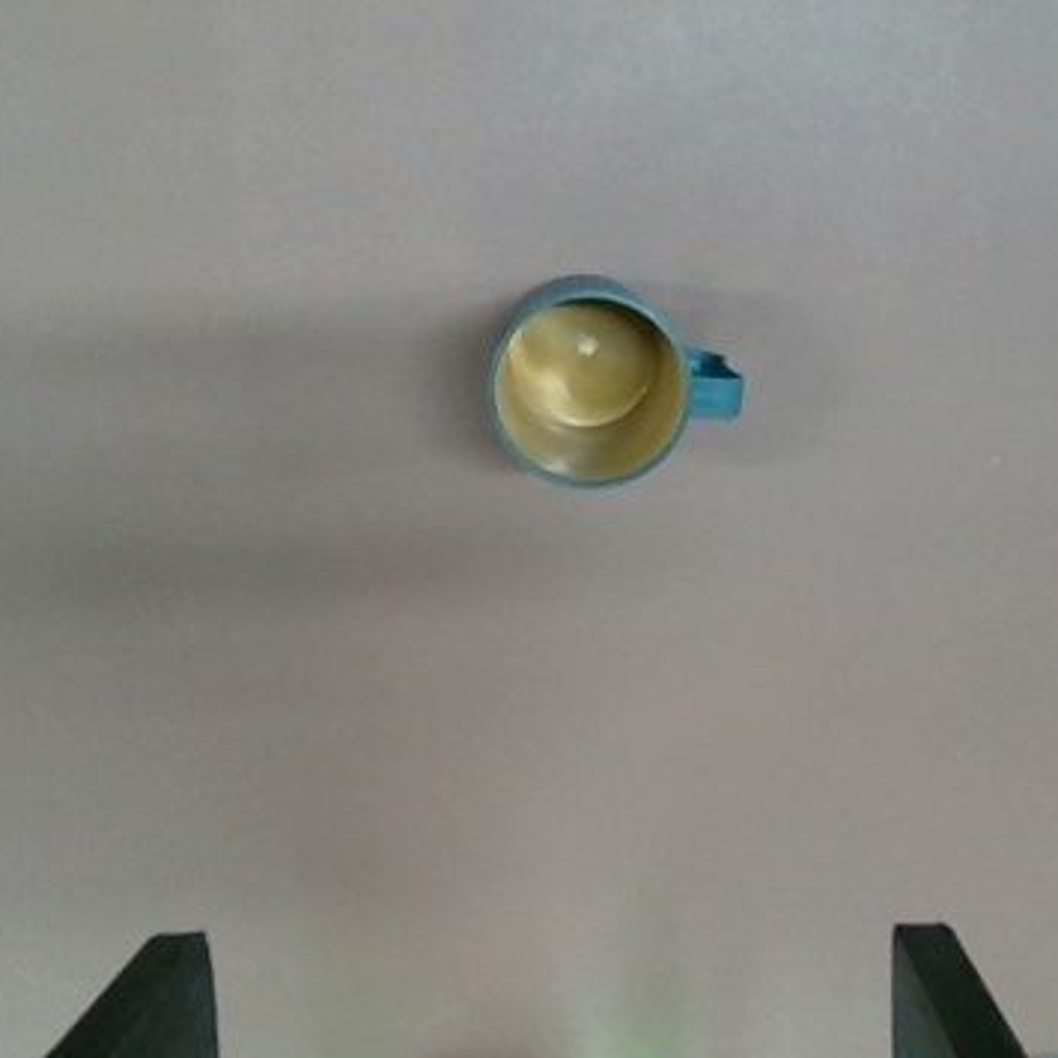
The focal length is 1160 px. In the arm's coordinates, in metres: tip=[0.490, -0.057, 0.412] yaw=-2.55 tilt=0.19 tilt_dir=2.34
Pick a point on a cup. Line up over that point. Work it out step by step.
Cup: pixel (600, 388)
Where the gripper would land: (568, 400)
Offset right in the image: about 0.015 m
Offset up in the image: about 0.006 m
Image right, in the arm's axes = (cos(yaw), sin(yaw)) = (cos(-2.55), sin(-2.55)) = (-0.830, -0.558)
Image up, in the arm's axes = (-sin(yaw), cos(yaw)) = (0.558, -0.830)
Move = offset right * image right + offset up * image up = 0.015 * (-0.830, -0.558) + 0.006 * (0.558, -0.830) = (-0.009, -0.013) m
Goal = tip + move = (0.490, -0.057) + (-0.009, -0.013) = (0.481, -0.070) m
Distance to move = sqrt((-0.009)^2 + (-0.013)^2) = 0.016 m
Lined up already (within 0.02 m)? 0.016 < 0.02, so yes
